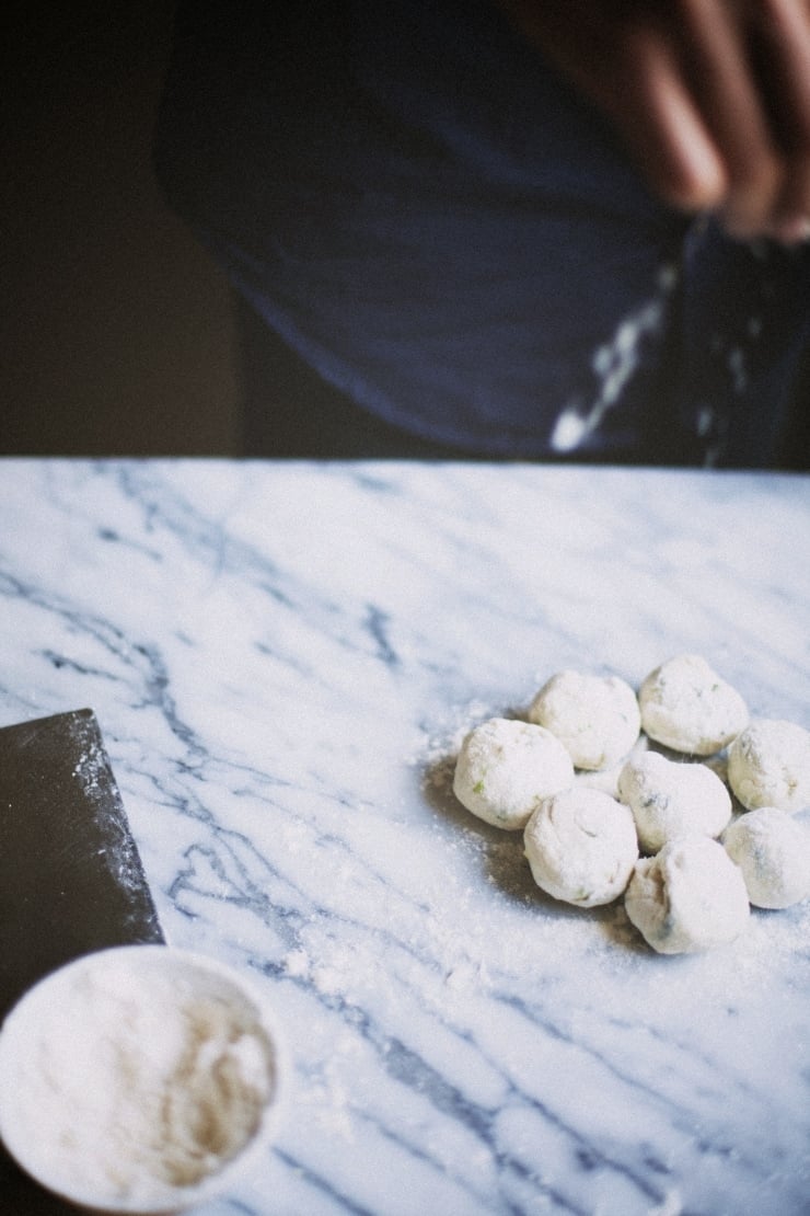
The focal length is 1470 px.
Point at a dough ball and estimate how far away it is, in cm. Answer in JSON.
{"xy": [581, 847], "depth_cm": 53.0}
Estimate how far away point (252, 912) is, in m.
0.54
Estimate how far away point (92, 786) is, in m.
0.57
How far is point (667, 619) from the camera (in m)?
0.70
